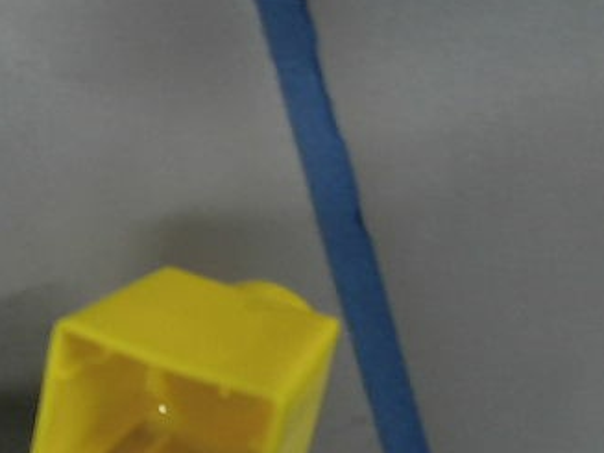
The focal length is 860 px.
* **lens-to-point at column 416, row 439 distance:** 199 millimetres.
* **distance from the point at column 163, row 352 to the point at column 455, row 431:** 106 millimetres.
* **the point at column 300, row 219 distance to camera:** 179 millimetres.
